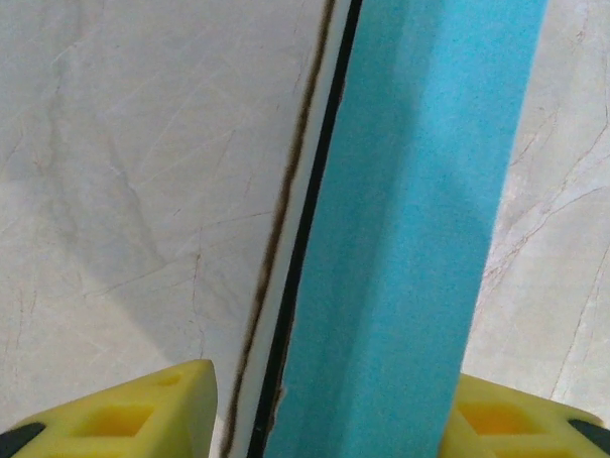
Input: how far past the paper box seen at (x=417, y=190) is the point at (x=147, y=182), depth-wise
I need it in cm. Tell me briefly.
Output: Roughly 13.1 centimeters farther from the camera.
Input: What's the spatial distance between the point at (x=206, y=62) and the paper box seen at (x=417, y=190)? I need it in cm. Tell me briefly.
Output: roughly 16.1 centimeters
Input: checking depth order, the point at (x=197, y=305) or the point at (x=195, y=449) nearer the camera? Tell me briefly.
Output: That's the point at (x=195, y=449).
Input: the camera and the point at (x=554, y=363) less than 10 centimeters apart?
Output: No
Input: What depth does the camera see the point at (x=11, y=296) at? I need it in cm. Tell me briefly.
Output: Roughly 18.6 centimeters.
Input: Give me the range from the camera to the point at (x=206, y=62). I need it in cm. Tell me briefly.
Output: It's roughly 18.5 centimeters from the lens.
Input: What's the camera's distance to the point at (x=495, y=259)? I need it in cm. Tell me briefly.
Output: About 19.1 centimeters from the camera.
